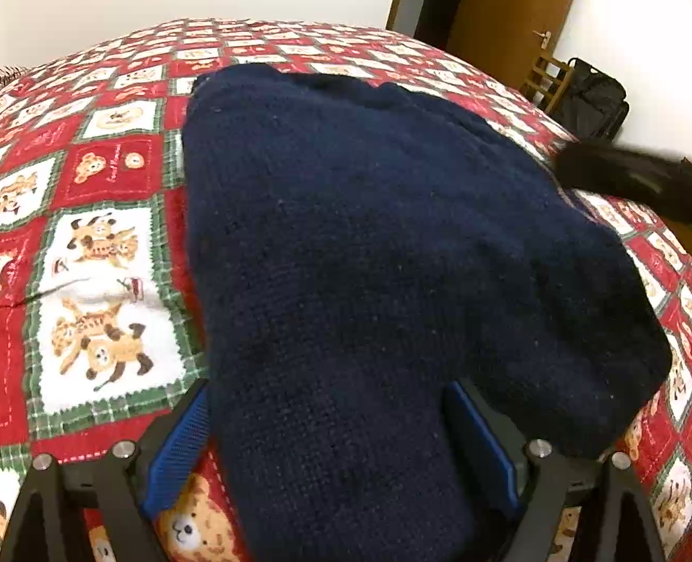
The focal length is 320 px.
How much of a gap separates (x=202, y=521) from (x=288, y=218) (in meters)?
0.11

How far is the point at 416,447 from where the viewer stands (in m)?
0.09

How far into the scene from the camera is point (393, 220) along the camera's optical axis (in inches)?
4.69

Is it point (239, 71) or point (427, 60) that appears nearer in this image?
point (239, 71)

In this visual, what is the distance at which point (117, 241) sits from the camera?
144 millimetres

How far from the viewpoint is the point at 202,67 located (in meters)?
0.35

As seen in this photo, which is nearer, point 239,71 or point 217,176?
point 217,176

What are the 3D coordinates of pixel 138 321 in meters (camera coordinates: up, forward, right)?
(-0.017, 0.120, -0.093)

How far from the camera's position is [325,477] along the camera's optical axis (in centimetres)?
7.6

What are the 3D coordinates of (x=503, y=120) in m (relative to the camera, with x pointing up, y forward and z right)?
(0.252, 0.410, 0.247)

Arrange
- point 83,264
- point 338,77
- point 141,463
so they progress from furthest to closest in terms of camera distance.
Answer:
1. point 338,77
2. point 83,264
3. point 141,463

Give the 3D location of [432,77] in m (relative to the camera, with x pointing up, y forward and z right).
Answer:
(0.374, 0.485, 0.162)

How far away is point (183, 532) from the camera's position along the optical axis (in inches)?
2.95

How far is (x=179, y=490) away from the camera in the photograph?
6.8 cm

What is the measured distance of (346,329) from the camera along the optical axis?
9.9 cm

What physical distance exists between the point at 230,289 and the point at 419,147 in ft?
0.42

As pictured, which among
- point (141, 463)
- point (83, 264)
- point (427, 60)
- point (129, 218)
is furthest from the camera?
point (427, 60)

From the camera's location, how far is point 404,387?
0.323 feet

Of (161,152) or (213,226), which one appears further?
(161,152)

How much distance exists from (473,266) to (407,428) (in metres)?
0.07

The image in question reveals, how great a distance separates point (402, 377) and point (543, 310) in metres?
0.08

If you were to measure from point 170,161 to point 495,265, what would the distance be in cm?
22.0

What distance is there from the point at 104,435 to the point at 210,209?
0.328ft
